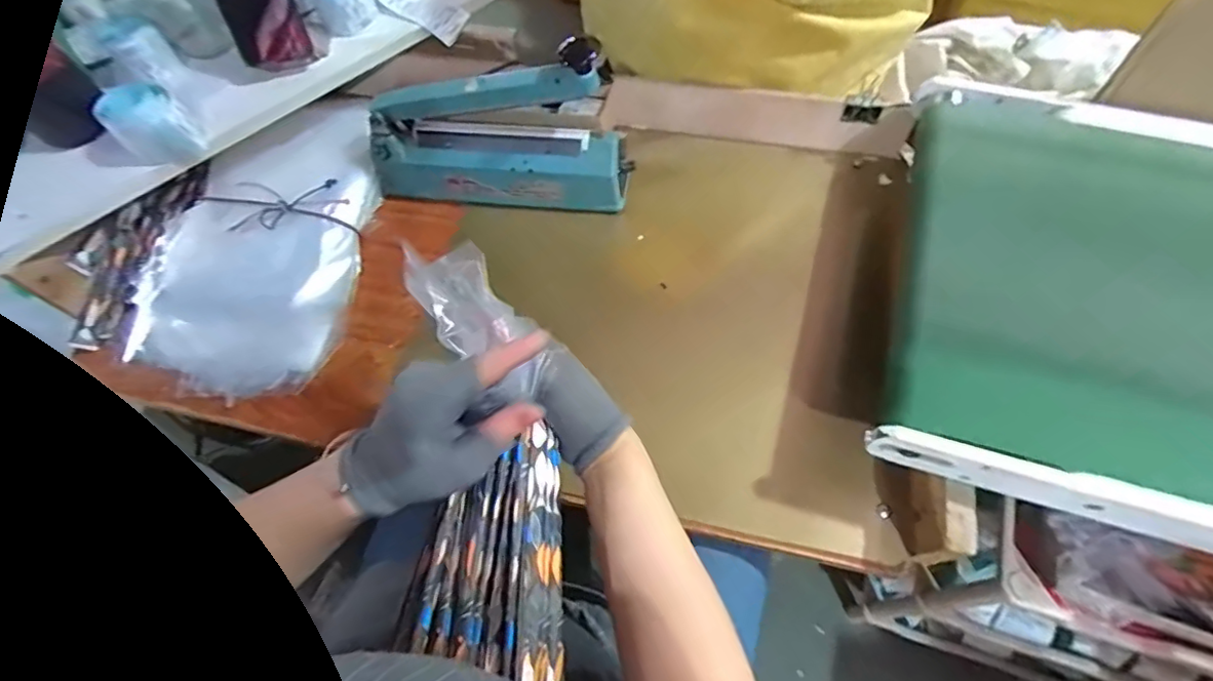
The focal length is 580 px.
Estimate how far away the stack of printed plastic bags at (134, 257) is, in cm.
66.8
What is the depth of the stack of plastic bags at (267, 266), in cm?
67.5
